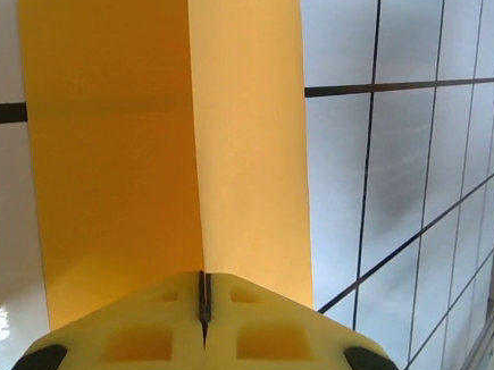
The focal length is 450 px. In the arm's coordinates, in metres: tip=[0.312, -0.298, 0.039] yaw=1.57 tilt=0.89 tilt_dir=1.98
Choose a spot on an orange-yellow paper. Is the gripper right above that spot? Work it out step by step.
Orange-yellow paper: at (144, 200)
Spot straight below the gripper: (117, 256)
Offset right in the image ≈ 0.009 m
Offset up in the image ≈ 0.013 m
Image right, in the arm's axes = (cos(yaw), sin(yaw)) = (cos(1.57), sin(1.57)) = (0.001, 1.000)
Image up, in the arm's axes = (-sin(yaw), cos(yaw)) = (-1.000, 0.001)
Move = offset right × image right + offset up × image up = 0.009 × (0.001, 1.000) + 0.013 × (-1.000, 0.001) = (-0.013, 0.009) m
Goal = tip + move = (0.312, -0.298) + (-0.013, 0.009) = (0.299, -0.289) m
Distance to move = √((-0.013)² + 0.009²) = 0.016 m
Lined up (within 0.02 m)? 0.016 < 0.02, so yes
